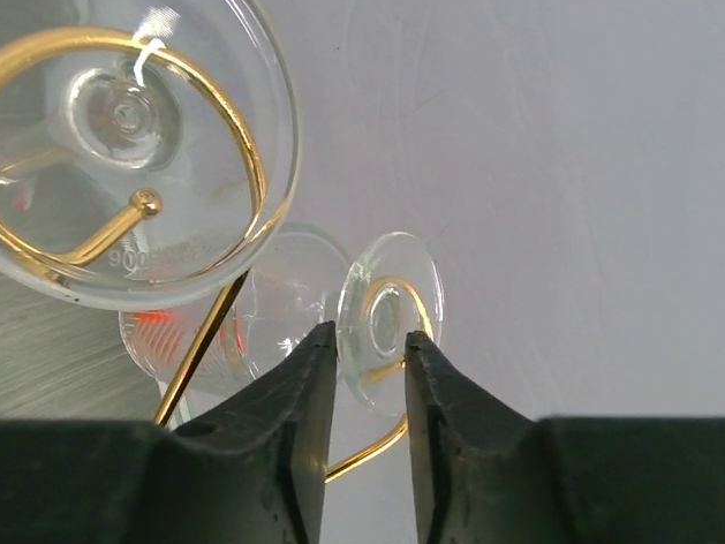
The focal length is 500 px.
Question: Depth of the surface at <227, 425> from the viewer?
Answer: ~7.3 centimetres

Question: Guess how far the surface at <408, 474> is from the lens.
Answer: ~36.9 centimetres

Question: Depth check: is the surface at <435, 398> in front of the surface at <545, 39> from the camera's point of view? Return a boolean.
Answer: true

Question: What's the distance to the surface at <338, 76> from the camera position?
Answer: ~30.2 centimetres

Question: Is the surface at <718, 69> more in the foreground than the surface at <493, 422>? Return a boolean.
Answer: false

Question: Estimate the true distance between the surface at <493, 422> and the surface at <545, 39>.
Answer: ~21.1 centimetres

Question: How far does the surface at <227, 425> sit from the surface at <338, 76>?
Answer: ~26.9 centimetres

